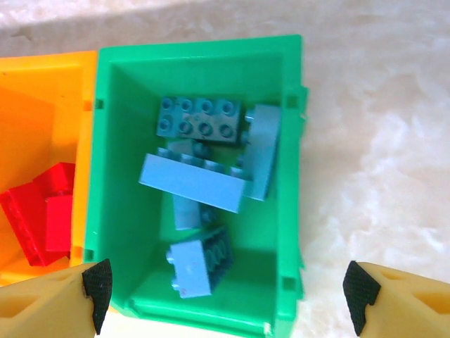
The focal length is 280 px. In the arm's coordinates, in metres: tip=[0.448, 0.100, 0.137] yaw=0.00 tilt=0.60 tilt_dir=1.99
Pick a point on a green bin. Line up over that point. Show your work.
Green bin: at (112, 176)
Where the gripper would land: (268, 232)
Error right in the image ≈ -0.085 m
Error up in the image ≈ 0.039 m
Image right, in the arm's axes = (cos(yaw), sin(yaw)) = (cos(0.00), sin(0.00)) = (1.000, 0.000)
Image up, in the arm's axes = (-sin(yaw), cos(yaw)) = (0.000, 1.000)
Move = error right × image right + error up × image up = -0.085 × (1.000, 0.000) + 0.039 × (0.000, 1.000) = (-0.085, 0.039) m
Target = tip + move = (0.448, 0.100) + (-0.085, 0.039) = (0.363, 0.139) m
Length of the move = √((-0.085)² + 0.039²) = 0.094 m
Lined up before the move (within 0.02 m)? 0.094 ≥ 0.02, so no
